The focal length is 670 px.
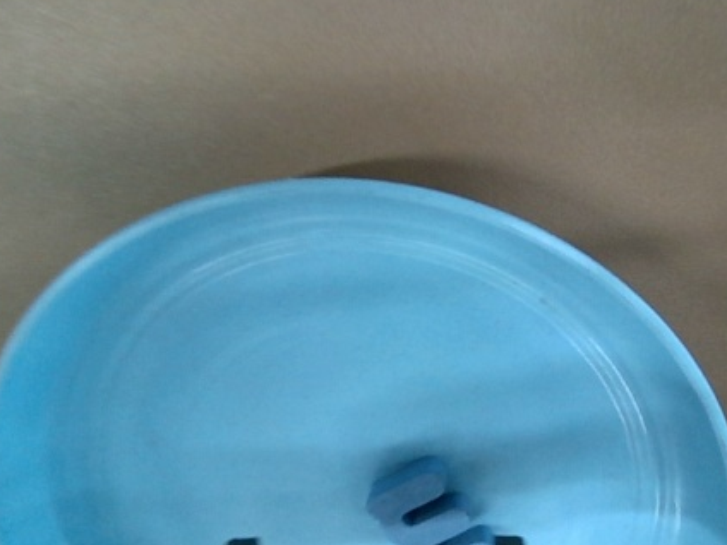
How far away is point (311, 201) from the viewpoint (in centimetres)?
14.9

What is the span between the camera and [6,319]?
0.188m

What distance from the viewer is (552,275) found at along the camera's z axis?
14.6 centimetres

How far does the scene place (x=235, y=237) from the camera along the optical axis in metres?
0.156

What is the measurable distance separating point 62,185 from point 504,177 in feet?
0.359

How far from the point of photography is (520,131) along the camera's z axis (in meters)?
0.152

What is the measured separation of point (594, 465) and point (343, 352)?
0.073m

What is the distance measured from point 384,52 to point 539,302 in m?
0.067

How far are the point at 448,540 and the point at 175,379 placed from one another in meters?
0.089

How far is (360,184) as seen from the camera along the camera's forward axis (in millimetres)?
140

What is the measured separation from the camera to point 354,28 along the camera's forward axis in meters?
0.151

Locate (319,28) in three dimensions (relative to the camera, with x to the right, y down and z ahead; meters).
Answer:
(-0.009, -0.054, 0.152)

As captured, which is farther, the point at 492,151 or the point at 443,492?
the point at 443,492

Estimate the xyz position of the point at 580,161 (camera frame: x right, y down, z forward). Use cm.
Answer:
(5.0, -2.6, 15.2)

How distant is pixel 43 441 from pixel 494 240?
0.128 m

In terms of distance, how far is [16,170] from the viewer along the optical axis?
17.4cm

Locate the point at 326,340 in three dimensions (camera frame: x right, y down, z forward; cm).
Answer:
(-0.9, 1.8, 17.1)

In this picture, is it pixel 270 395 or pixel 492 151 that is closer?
pixel 492 151

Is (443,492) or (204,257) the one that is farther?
(443,492)

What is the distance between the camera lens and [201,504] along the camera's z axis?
194 mm

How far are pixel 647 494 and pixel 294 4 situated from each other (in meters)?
0.148
